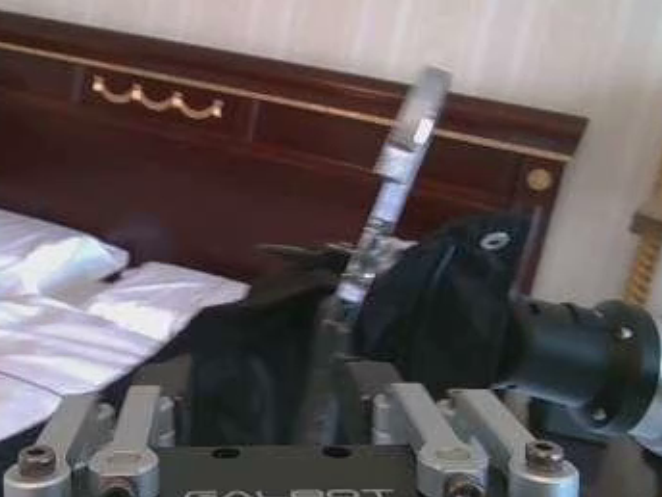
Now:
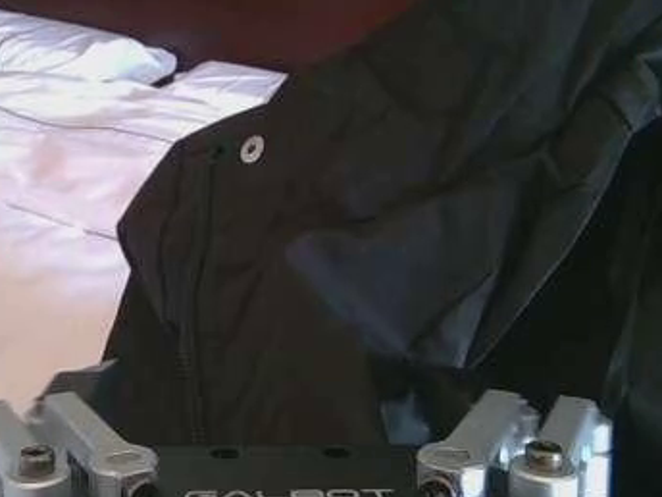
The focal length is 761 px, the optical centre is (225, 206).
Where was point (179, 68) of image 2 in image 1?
[130, 264]
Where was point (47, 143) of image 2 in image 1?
out of view
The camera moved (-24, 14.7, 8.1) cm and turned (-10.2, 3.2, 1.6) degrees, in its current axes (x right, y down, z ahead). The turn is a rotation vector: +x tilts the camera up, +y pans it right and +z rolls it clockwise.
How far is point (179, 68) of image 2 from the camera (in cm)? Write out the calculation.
In image 1: (130, 264)
Lens distortion: small
Without the rotation = (130, 264) rotated by (10.2, -3.2, -1.6) degrees = (86, 131)
Disparity in x = 86 − 179 = -93 px
Pixels from centre = 86 − 225 = -139 px
Depth = (focal length × move right − pixels from centre × move ahead) / disparity = (761 × (-24) − (-139) × 8.1) / (-93) = (-18264 − (-1125.9)) / (-93) = -17138.1 / (-93) = 184.3 cm
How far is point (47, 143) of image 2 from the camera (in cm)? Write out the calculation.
In image 1: out of view, so can't triangulate
Depth by eye ≈ 92.0 cm
